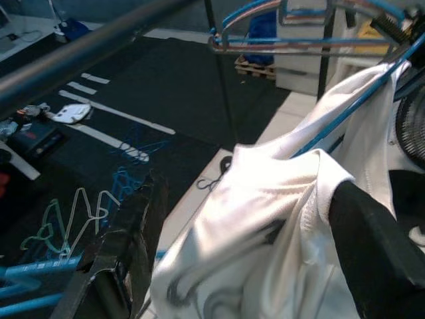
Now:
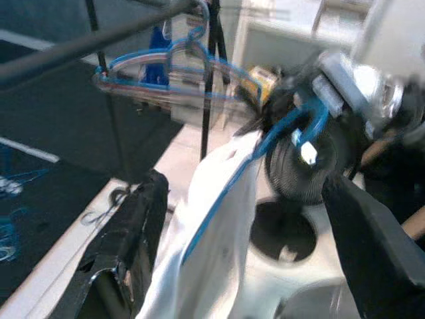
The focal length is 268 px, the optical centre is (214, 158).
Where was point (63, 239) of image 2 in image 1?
[182, 201]
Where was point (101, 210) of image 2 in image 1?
[212, 177]
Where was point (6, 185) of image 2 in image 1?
[138, 154]
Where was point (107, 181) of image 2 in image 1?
[216, 151]
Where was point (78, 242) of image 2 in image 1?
[194, 205]
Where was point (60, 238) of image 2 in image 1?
[180, 200]
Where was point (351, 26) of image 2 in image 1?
out of view
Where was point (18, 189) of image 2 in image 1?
[147, 158]
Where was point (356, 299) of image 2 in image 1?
on the gripper
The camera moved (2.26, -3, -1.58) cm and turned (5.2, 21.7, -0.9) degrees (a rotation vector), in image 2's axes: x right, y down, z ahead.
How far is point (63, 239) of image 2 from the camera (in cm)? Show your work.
Match in image 1: (182, 201)
Lens distortion: small
With the camera's turn undone = (182, 201) rotated by (-5.2, -21.7, 0.9) degrees = (65, 233)
Shift in y = 233 - 239 = -6 px, too small to triangulate
Estimated depth ≈ 102.1 cm
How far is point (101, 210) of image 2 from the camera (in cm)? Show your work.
Match in image 1: (212, 177)
Lens distortion: small
With the camera's turn undone = (212, 177) rotated by (-5.2, -21.7, 0.9) degrees = (104, 204)
Shift in y = 204 - 210 = -6 px, too small to triangulate
Estimated depth ≈ 113.3 cm
